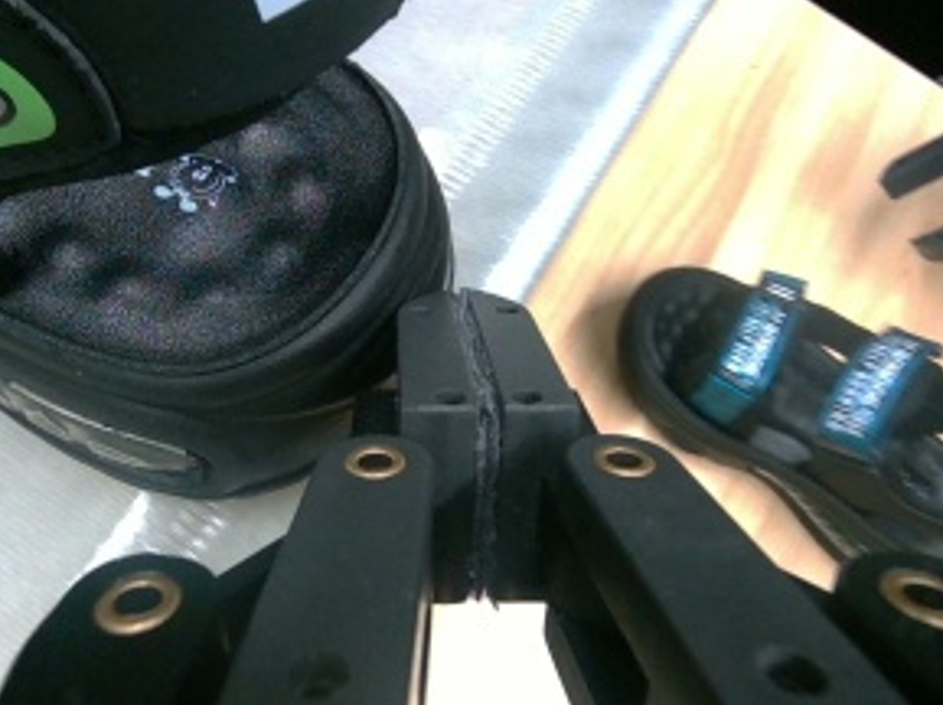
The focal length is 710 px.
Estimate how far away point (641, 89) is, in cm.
39.2
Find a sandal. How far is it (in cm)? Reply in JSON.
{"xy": [853, 425], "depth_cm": 25.6}
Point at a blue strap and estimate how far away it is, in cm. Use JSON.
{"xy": [735, 380], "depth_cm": 27.9}
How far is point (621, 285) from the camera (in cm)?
35.3
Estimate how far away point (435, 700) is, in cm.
27.9
